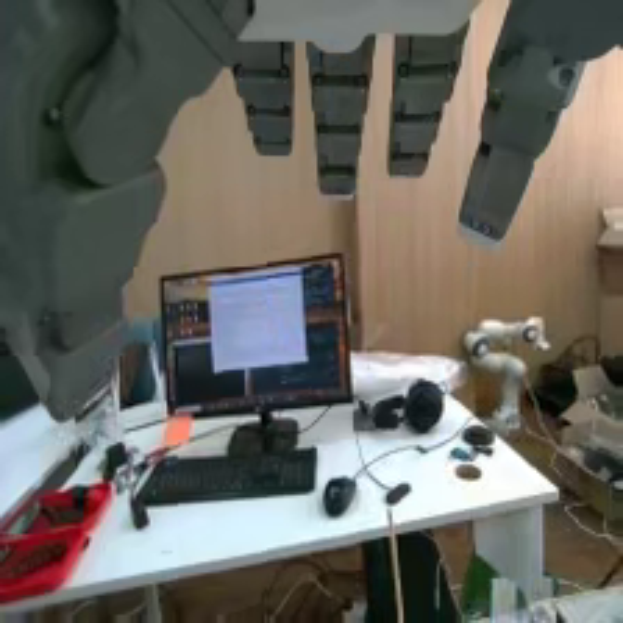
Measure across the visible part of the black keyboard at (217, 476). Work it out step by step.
Real size ≈ 44.4 cm
Edge pixels: (144, 482), (316, 469)
Size in the image = √((316 - 144)² + (482 - 469)²) = 172 px
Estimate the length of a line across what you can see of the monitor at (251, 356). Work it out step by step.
Real size ≈ 53.6 cm
Edge pixels: (165, 364), (348, 349)
Size in the image = √((348 - 165)² + (364 - 349)²) = 184 px
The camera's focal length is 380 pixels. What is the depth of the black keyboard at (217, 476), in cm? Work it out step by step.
Distance = focal length × real size / size in the image = 380 × 44.4 / 172 = 98.1 cm
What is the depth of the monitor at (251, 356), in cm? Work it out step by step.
Distance = focal length × real size / size in the image = 380 × 53.6 / 184 = 110.7 cm
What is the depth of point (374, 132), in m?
2.506
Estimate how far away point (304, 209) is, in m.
2.723
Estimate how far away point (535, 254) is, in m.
2.892
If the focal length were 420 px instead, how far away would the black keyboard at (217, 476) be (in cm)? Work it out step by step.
Distance = focal length × real size / size in the image = 420 × 44.4 / 172 = 108.4 cm
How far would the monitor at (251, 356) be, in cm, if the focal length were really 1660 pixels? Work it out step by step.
Distance = focal length × real size / size in the image = 1660 × 53.6 / 184 = 483.6 cm
